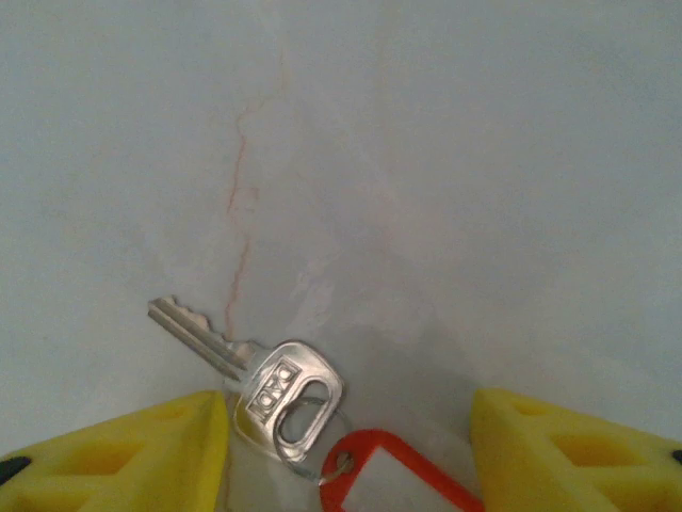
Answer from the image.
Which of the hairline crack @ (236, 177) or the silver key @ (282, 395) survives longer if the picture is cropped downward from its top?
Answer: the silver key
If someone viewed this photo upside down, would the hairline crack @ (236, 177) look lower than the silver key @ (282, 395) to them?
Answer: yes
